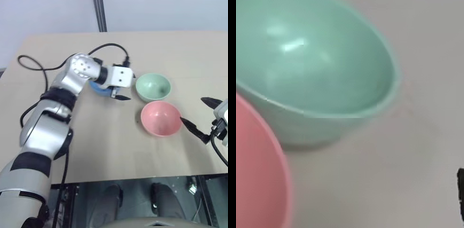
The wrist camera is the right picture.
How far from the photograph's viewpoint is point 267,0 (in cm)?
32.1

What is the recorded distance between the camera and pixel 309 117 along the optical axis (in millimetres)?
244

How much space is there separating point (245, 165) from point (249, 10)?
13.8 cm

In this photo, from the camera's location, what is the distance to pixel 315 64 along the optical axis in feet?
1.104

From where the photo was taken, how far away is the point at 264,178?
211 millimetres

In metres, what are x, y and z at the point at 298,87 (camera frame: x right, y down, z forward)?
(-0.036, -0.018, 0.317)

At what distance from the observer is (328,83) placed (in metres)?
0.324

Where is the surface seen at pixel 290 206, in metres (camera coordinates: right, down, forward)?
(-0.026, 0.040, 0.192)

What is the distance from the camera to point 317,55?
0.341 m

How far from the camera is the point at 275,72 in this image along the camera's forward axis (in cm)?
31.6

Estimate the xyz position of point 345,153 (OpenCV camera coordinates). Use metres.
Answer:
(-0.004, 0.026, 0.303)

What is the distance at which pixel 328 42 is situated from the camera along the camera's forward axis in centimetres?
34.1

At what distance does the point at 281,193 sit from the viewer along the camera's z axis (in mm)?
200
